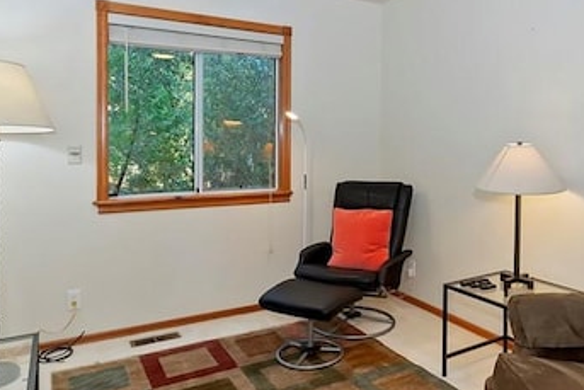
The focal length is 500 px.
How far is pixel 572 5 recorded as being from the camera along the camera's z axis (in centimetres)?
246

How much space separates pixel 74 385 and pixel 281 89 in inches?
90.4

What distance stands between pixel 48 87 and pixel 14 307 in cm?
132

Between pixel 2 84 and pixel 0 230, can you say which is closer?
pixel 2 84

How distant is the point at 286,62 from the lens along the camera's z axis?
3879 mm

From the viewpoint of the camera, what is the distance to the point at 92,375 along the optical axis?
3.04 metres

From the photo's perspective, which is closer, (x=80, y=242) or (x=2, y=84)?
(x=2, y=84)

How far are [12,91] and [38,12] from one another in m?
0.81

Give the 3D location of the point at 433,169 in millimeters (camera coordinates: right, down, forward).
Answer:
(1080, -196, 3680)

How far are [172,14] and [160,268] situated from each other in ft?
5.65

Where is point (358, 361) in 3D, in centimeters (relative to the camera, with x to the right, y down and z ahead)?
(40, 95, 296)

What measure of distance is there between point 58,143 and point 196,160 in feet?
2.79

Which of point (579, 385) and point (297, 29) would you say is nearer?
point (579, 385)

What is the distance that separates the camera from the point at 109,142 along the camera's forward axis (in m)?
3.52

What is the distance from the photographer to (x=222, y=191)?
384 cm

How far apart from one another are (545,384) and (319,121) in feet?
9.35

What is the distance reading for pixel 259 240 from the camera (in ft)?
12.9

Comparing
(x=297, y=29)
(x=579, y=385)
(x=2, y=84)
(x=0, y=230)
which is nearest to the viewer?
(x=579, y=385)

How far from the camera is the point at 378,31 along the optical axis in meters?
4.21

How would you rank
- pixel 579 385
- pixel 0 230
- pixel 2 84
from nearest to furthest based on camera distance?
pixel 579 385, pixel 2 84, pixel 0 230

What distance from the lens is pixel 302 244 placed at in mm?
4071

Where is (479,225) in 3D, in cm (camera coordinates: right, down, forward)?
(126, 20, 323)

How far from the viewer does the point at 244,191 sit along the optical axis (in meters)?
3.88
